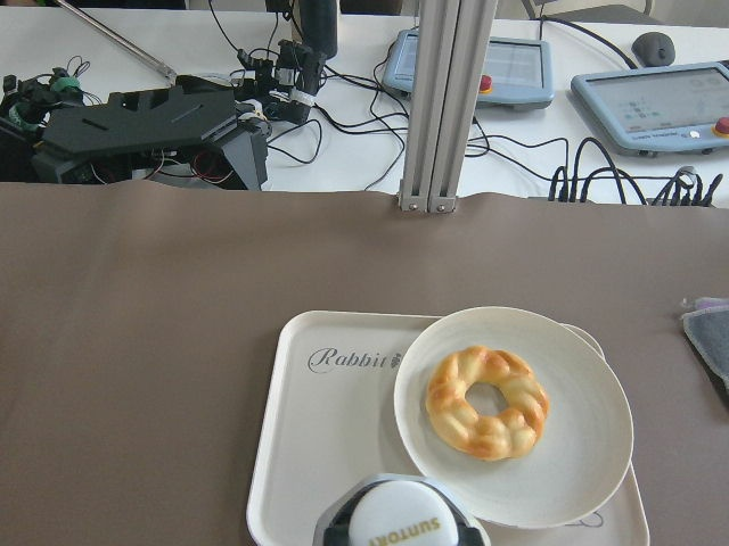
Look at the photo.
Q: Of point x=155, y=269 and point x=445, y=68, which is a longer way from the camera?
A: point x=155, y=269
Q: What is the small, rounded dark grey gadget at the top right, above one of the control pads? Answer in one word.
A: Mouse
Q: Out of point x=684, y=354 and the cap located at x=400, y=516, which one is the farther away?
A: point x=684, y=354
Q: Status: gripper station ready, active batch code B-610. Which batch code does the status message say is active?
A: Batch code B-610
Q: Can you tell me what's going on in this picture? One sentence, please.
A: A ring-shaped bread sits on a round plate over a cream tray on a brown surface, with a Suntory-labelled white top in the foreground and cables, robot parts and control pads on a white table behind.
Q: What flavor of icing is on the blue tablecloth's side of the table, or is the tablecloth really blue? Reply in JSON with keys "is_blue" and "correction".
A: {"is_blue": false, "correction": "The table covering is brown, and no icing is visible on it."}
